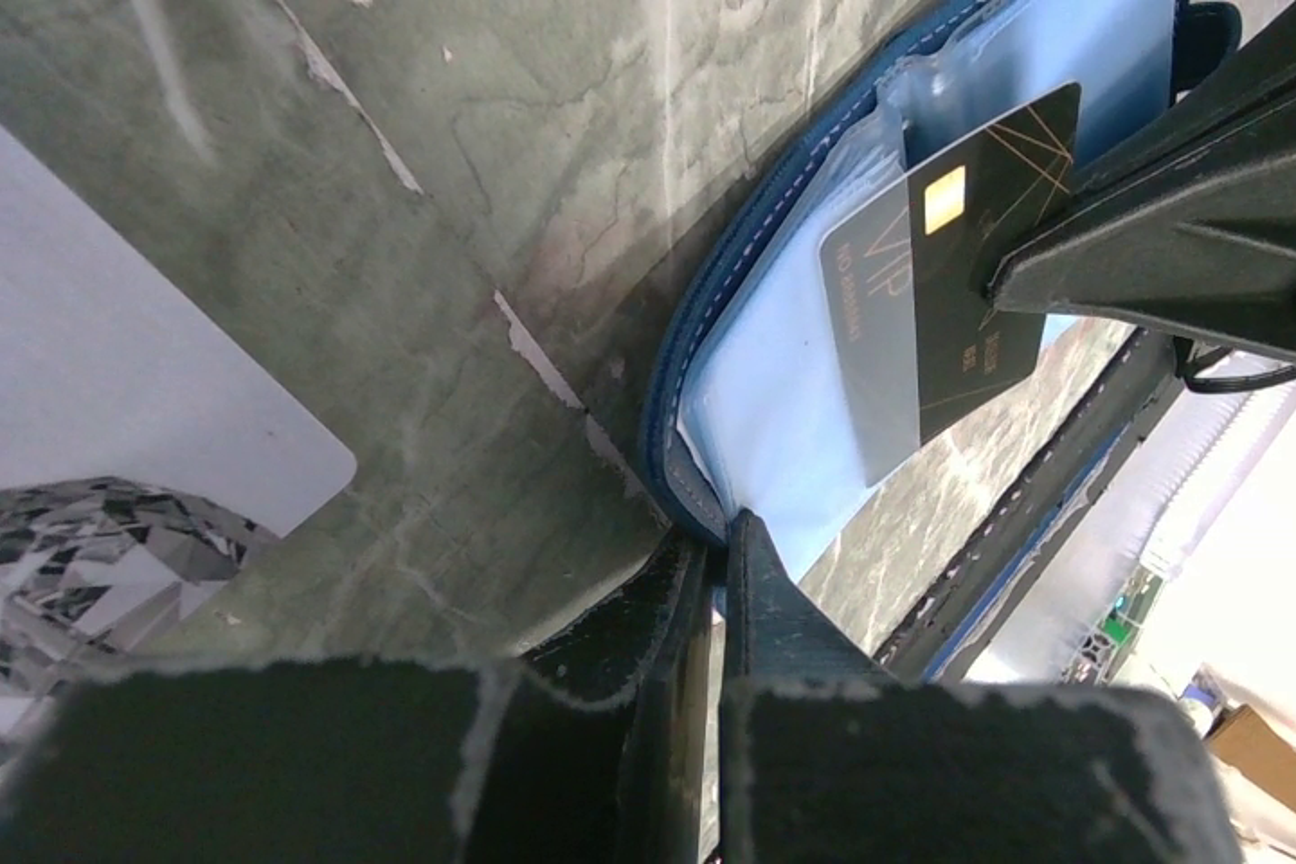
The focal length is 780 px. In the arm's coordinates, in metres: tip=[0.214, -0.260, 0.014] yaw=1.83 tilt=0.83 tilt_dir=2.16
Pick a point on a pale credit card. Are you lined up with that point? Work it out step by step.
Pale credit card: pixel (139, 378)
Where the gripper would land, going straight down: (699, 509)
Error right in the image ≈ -0.071 m
Error up in the image ≈ 0.067 m
Image right, in the arm's axes = (cos(yaw), sin(yaw)) = (cos(1.83), sin(1.83)) = (-0.256, 0.967)
Image up, in the arm's axes = (-sin(yaw), cos(yaw)) = (-0.967, -0.256)
Move = error right × image right + error up × image up = -0.071 × (-0.256, 0.967) + 0.067 × (-0.967, -0.256) = (-0.047, -0.086) m
Goal = tip + move = (0.214, -0.260) + (-0.047, -0.086) = (0.167, -0.346) m
Length of the move = √((-0.047)² + (-0.086)²) = 0.098 m
Lined up (within 0.02 m)? 0.098 ≥ 0.02, so no
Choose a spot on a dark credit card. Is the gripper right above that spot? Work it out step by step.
Dark credit card: pixel (962, 305)
Where the gripper would land, going straight down: (699, 509)
Error right in the image ≈ 0.057 m
Error up in the image ≈ 0.030 m
Image right, in the arm's axes = (cos(yaw), sin(yaw)) = (cos(1.83), sin(1.83)) = (-0.256, 0.967)
Image up, in the arm's axes = (-sin(yaw), cos(yaw)) = (-0.967, -0.256)
Move = error right × image right + error up × image up = 0.057 × (-0.256, 0.967) + 0.030 × (-0.967, -0.256) = (-0.044, 0.047) m
Goal = tip + move = (0.214, -0.260) + (-0.044, 0.047) = (0.170, -0.213) m
Length of the move = √((-0.044)² + 0.047²) = 0.064 m
Lined up (within 0.02 m)? 0.064 ≥ 0.02, so no
